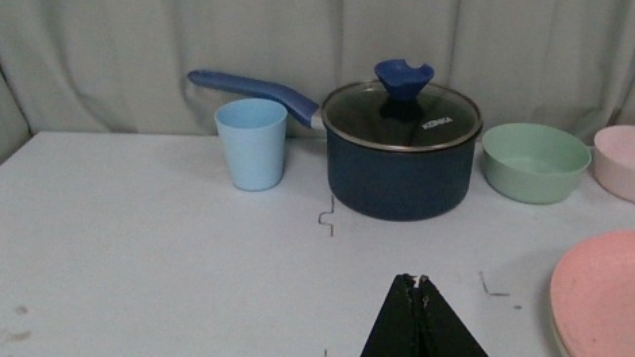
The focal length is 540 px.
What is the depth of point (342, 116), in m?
0.560
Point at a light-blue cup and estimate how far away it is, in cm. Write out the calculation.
Position in the image: (249, 138)
Edges: (251, 99), (251, 189)
Size in the image = 189 - 99 = 90 px
True size: about 10.2 cm
Depth = focal length * true size / size in the image = 540 * 10.2 / 90 = 61.2 cm
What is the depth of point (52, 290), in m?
0.469
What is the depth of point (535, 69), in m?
0.622
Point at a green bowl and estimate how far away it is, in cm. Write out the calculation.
Position in the image: (543, 177)
Edges: (484, 163), (588, 163)
Size in the image = 588 - 484 = 104 px
True size: about 11.3 cm
Depth = focal length * true size / size in the image = 540 * 11.3 / 104 = 58.7 cm
